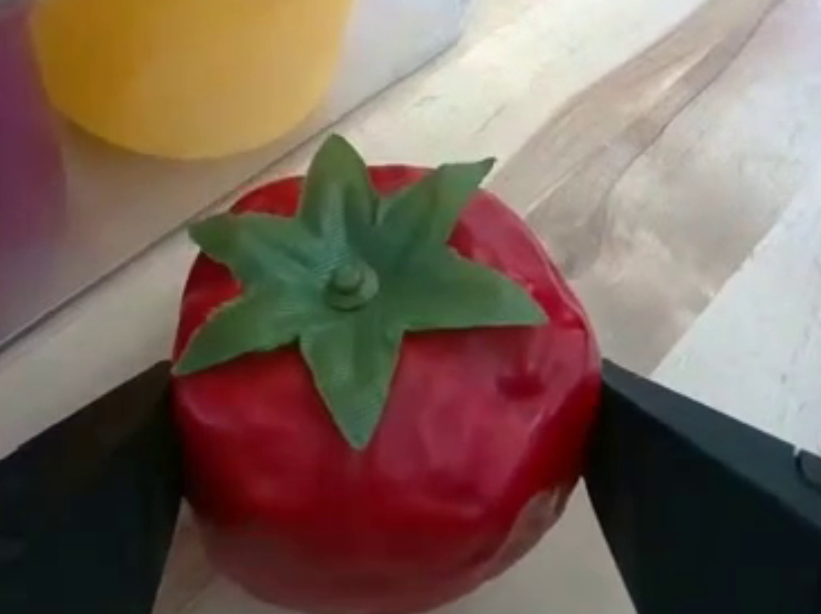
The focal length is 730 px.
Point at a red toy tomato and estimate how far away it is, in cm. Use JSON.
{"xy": [386, 350], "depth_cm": 8.2}
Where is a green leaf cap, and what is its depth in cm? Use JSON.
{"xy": [351, 274], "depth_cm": 8.7}
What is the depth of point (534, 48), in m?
0.202
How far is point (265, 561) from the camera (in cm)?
8.6
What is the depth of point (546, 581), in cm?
13.3
